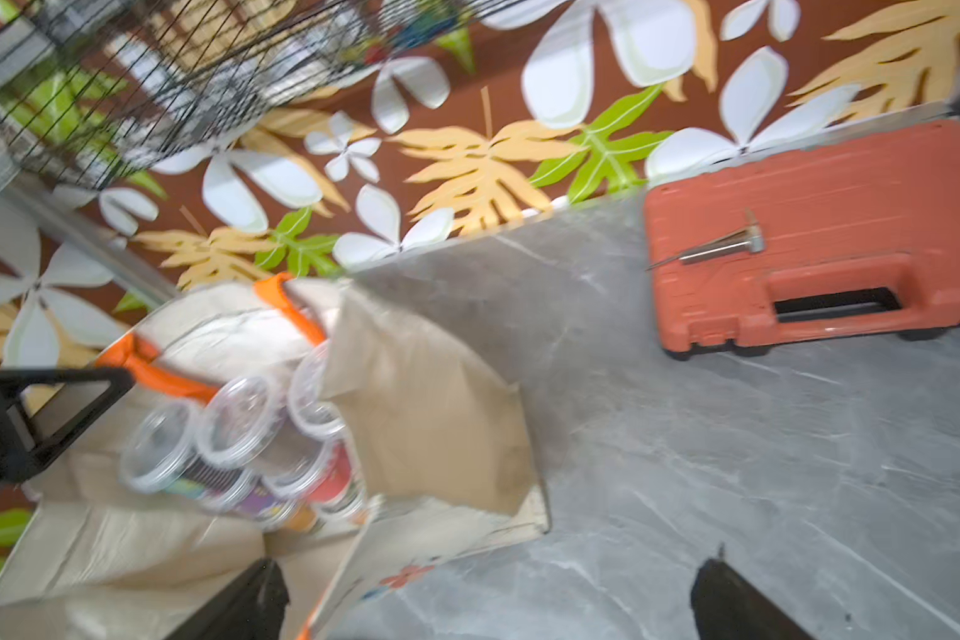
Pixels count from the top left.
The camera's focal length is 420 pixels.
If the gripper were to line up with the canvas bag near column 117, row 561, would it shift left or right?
left
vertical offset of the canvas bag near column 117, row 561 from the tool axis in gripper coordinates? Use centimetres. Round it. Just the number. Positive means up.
-18
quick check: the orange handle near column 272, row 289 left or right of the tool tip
left
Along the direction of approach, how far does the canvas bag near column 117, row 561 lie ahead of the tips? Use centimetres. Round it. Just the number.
14
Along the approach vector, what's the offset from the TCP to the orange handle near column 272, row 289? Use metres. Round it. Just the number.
0.20
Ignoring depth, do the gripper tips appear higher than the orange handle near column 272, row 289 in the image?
no
